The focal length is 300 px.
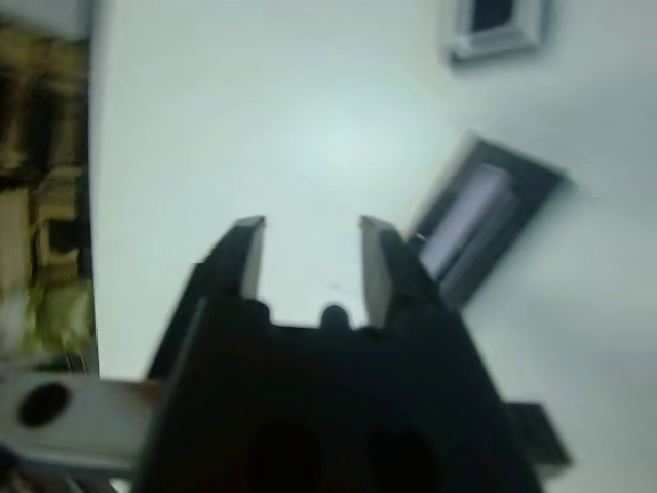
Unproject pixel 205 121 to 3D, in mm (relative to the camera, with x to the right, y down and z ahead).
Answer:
(-123, -148, 355)

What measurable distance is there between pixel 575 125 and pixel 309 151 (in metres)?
0.18

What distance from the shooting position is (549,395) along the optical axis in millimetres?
179

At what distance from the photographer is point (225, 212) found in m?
0.34

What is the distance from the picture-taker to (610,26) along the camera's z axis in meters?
0.15

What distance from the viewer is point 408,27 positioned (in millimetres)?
218

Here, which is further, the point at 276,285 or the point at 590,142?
the point at 276,285

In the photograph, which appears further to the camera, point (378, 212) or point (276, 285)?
point (276, 285)

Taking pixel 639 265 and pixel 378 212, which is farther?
pixel 378 212

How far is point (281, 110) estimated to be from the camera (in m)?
0.29

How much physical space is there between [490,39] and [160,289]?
443 mm

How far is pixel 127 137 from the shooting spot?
0.47 m

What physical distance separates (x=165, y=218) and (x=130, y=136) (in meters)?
0.16

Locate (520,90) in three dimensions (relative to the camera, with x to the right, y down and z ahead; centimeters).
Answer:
(12.6, -9.5, 18.0)

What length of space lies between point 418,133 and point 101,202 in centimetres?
54.8

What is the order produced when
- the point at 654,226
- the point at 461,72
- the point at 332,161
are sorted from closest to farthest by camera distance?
the point at 654,226, the point at 461,72, the point at 332,161

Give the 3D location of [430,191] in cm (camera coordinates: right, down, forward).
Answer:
(8.4, -4.0, 21.2)

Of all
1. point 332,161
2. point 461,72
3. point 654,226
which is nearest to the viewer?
point 654,226

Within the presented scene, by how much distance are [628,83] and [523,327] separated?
0.14 m

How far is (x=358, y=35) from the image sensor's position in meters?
0.24

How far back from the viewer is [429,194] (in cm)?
21.3

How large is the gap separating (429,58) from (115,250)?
52.5cm

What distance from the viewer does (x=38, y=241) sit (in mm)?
1766
